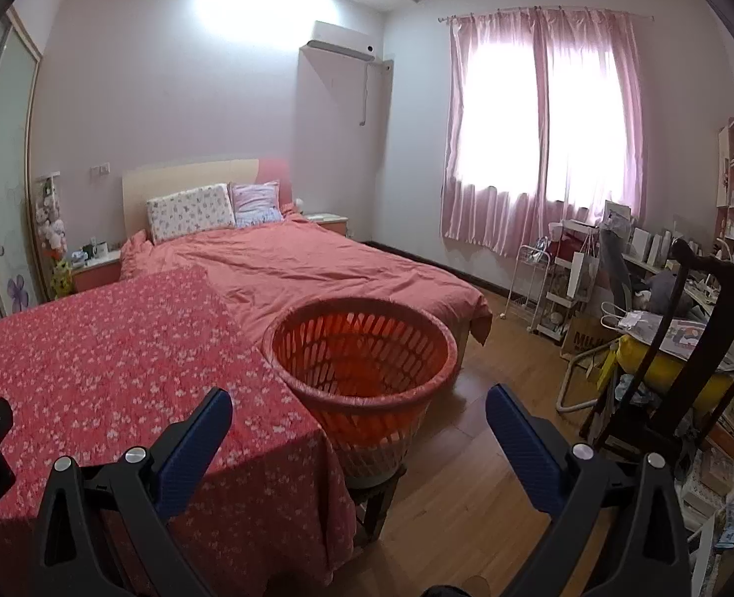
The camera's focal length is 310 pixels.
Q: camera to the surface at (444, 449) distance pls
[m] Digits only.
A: 1.041
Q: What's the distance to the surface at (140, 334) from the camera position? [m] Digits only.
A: 0.362
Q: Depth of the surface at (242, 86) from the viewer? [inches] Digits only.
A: 77.9
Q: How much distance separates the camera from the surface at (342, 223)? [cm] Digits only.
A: 275.0
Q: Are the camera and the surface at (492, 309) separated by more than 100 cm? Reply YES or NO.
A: YES
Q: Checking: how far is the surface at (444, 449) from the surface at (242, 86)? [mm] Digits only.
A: 2880
